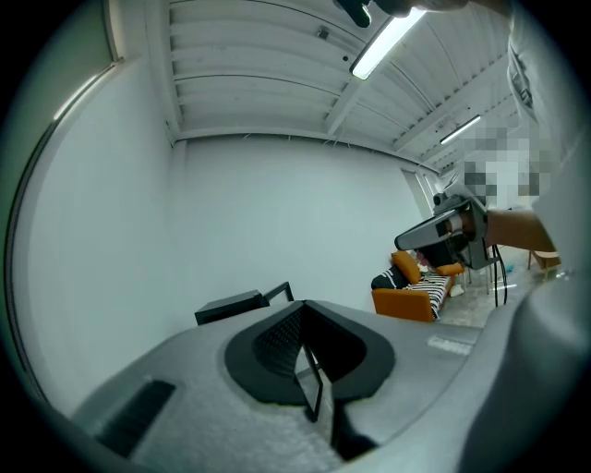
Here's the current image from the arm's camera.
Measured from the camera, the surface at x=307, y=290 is 129.0 cm away.
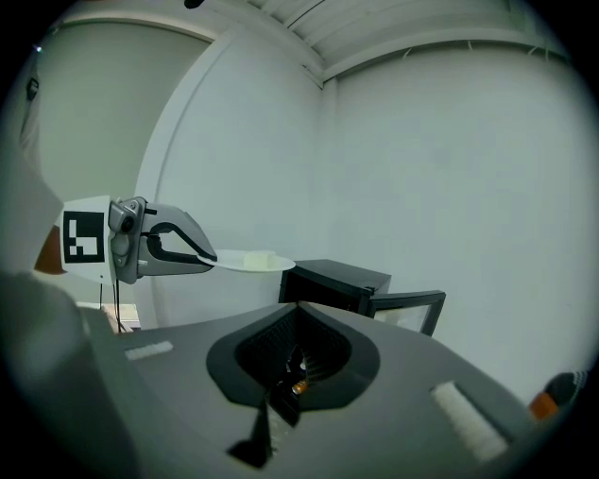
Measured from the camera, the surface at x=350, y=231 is 86.7 cm away.
